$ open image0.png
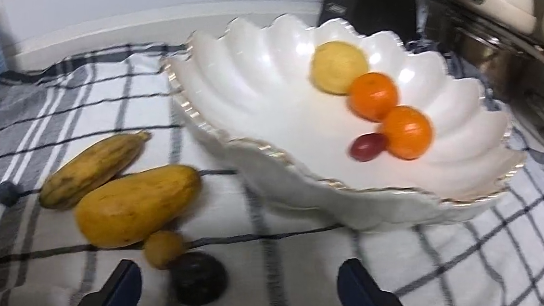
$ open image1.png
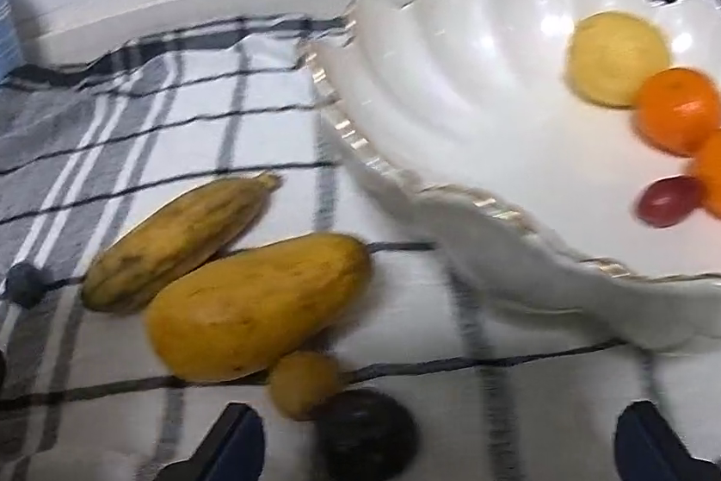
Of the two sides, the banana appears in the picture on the left.
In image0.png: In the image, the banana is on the left.
